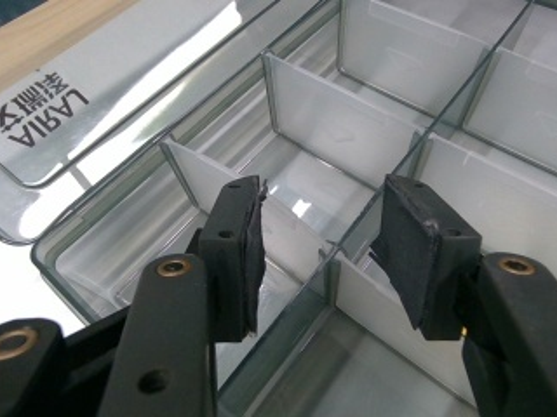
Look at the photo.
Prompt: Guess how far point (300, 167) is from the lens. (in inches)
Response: 6.2 in

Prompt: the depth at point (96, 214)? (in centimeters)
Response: 11.0 cm

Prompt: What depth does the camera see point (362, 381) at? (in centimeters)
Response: 11.4 cm

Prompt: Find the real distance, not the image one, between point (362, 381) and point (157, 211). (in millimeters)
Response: 100 mm

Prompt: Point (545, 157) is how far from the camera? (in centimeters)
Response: 14.3 cm

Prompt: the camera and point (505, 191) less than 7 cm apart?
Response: no

